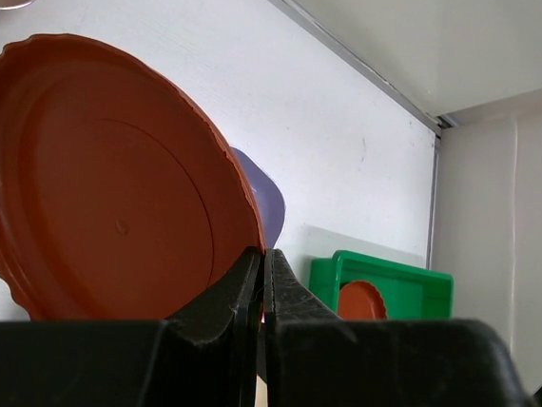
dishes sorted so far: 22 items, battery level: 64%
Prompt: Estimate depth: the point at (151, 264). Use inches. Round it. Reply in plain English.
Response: From where the picture was taken, the point at (151, 264) is about 6 inches away.

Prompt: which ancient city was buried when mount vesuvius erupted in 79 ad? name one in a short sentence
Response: pompeii was buried by the eruption of mount vesuvius.

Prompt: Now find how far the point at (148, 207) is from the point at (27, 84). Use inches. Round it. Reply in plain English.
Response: Measured point to point, the point at (27, 84) and the point at (148, 207) are 3 inches apart.

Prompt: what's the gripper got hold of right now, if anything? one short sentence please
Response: it's holding a big reddish-brown plate by its wavy rim.

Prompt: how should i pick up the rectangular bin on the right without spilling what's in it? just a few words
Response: grip the rim, keep it level

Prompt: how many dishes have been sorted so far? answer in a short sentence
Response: 22 items have been sorted so far.

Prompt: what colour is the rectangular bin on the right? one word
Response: green

